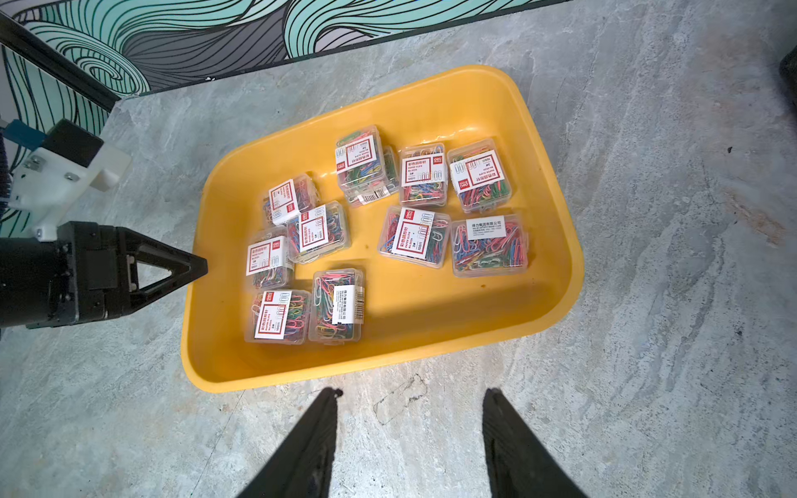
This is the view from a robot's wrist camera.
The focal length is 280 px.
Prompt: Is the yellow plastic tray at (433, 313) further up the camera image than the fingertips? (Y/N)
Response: Y

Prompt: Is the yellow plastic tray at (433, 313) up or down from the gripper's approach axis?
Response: down

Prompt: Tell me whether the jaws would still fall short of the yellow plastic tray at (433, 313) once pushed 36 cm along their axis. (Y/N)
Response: N

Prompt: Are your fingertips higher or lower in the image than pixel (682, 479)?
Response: higher

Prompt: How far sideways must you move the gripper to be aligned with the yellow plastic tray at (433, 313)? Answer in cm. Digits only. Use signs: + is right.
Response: 3

